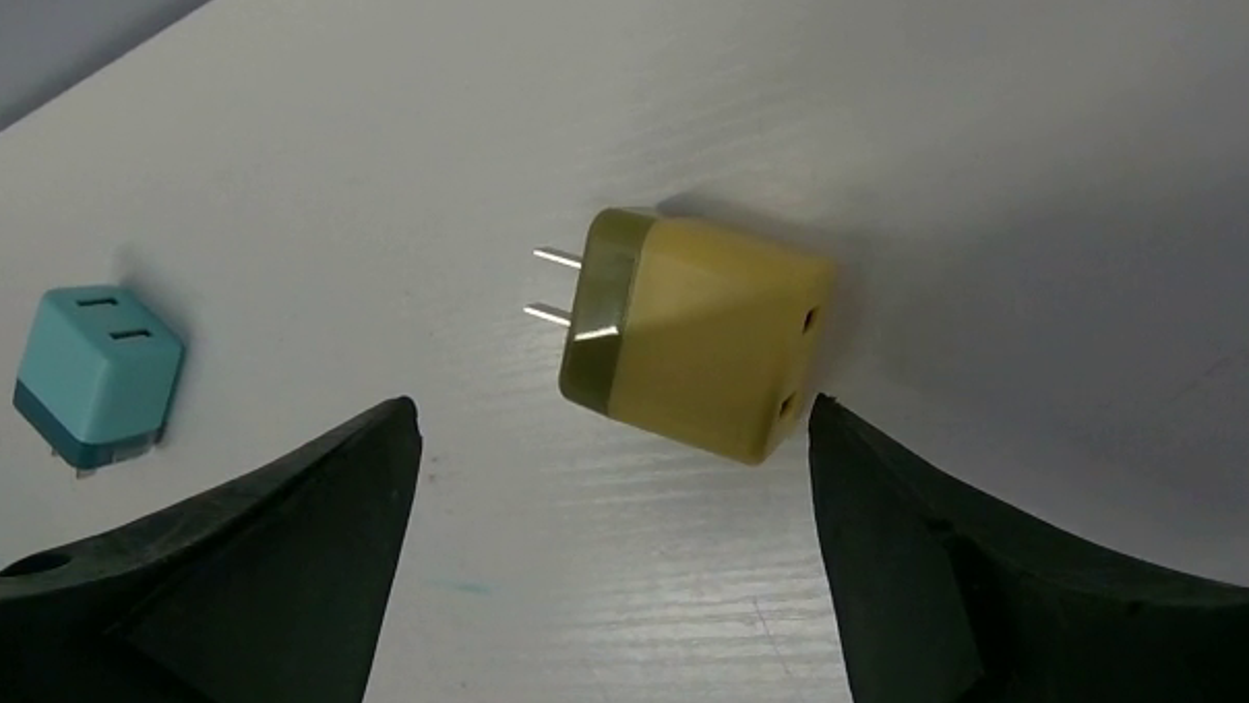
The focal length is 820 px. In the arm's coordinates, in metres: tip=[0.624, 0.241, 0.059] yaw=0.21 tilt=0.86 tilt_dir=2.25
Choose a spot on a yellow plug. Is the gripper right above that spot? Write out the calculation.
Yellow plug: pixel (693, 323)
Going straight down, the gripper lands at: (637, 407)
Error right in the picture ≈ 0.012 m
Error up in the picture ≈ 0.017 m
Picture right, in the arm's axes = (cos(yaw), sin(yaw)) = (cos(0.21), sin(0.21)) = (0.978, 0.208)
Picture up, in the arm's axes = (-sin(yaw), cos(yaw)) = (-0.208, 0.978)
Move = error right · picture right + error up · picture up = 0.012 · (0.978, 0.208) + 0.017 · (-0.208, 0.978) = (0.008, 0.019) m
New position = tip + move = (0.624, 0.241) + (0.008, 0.019) = (0.632, 0.260) m
Distance to move = √(0.008² + 0.019²) = 0.021 m
Lined up (within 0.02 m)? 0.021 ≥ 0.02, so no
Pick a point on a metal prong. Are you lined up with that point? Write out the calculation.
Metal prong: pixel (536, 311)
Going straight down, the gripper lands at: (637, 407)
Error right in the picture ≈ -0.041 m
Error up in the picture ≈ 0.014 m
Picture right, in the arm's axes = (cos(yaw), sin(yaw)) = (cos(0.21), sin(0.21)) = (0.978, 0.208)
Picture up, in the arm's axes = (-sin(yaw), cos(yaw)) = (-0.208, 0.978)
Move = error right · picture right + error up · picture up = -0.041 · (0.978, 0.208) + 0.014 · (-0.208, 0.978) = (-0.043, 0.005) m
New position = tip + move = (0.624, 0.241) + (-0.043, 0.005) = (0.581, 0.246) m
Distance to move = √((-0.043)² + 0.005²) = 0.043 m
Lined up (within 0.02 m)? 0.043 ≥ 0.02, so no
